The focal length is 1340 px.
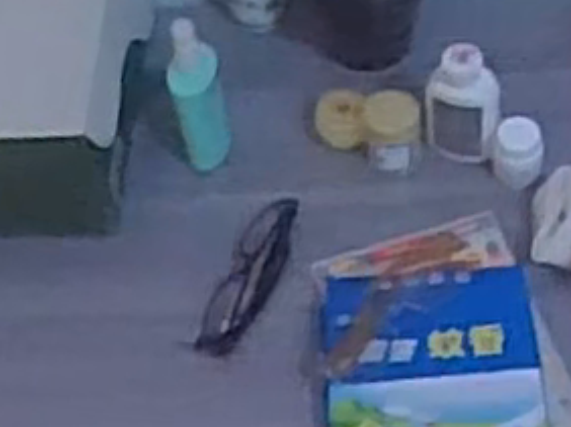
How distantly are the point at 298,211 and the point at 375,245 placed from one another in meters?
0.084

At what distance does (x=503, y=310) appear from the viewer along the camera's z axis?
94.5 cm

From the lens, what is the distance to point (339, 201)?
1.063 m

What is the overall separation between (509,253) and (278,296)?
6.87 inches

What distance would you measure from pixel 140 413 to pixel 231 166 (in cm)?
22.2

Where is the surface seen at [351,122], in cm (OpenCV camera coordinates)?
(5.3, -7.4, 107.9)

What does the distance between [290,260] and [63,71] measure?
0.222 m

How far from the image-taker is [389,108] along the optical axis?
3.483 ft

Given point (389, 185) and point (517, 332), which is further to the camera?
point (389, 185)

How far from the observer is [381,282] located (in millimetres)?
940

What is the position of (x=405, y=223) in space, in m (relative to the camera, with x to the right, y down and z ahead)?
(0.094, 0.008, 1.044)

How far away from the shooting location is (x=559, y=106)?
47.79 inches

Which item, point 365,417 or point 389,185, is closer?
point 365,417

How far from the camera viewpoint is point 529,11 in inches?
47.67

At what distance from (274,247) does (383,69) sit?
9.34 inches

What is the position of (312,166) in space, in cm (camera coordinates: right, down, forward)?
(2.2, -3.8, 108.6)

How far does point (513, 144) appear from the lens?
1.052m

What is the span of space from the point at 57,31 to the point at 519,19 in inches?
17.10

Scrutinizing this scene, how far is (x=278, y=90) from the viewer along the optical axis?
44.89 inches

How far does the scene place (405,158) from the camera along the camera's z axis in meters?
1.065

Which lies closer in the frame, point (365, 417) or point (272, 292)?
point (365, 417)
